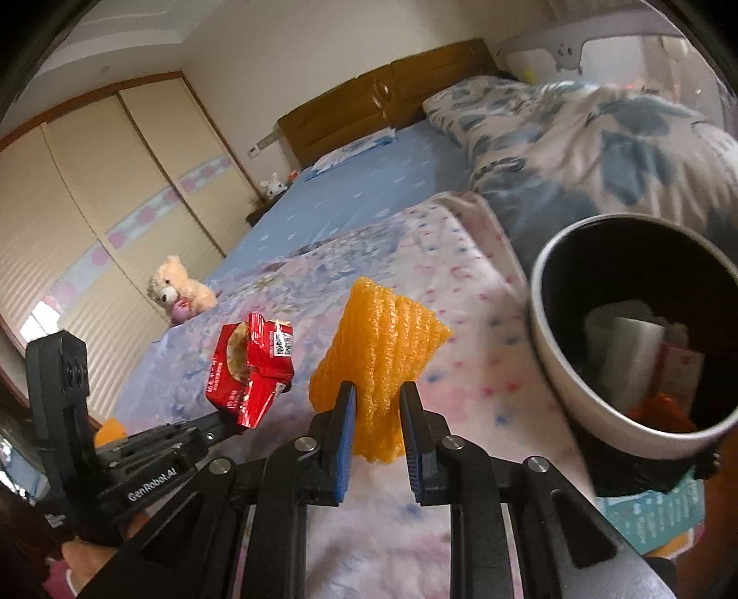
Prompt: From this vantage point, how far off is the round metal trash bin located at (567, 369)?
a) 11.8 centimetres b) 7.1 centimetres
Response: a

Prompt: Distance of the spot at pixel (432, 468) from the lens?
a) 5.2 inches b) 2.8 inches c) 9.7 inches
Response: b

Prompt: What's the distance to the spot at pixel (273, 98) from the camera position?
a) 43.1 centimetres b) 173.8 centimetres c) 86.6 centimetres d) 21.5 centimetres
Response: b

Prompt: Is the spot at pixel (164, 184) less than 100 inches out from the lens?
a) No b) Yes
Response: b

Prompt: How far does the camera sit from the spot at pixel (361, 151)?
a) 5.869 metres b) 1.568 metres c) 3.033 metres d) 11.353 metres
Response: b

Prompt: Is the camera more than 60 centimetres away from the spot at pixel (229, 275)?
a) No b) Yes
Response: b

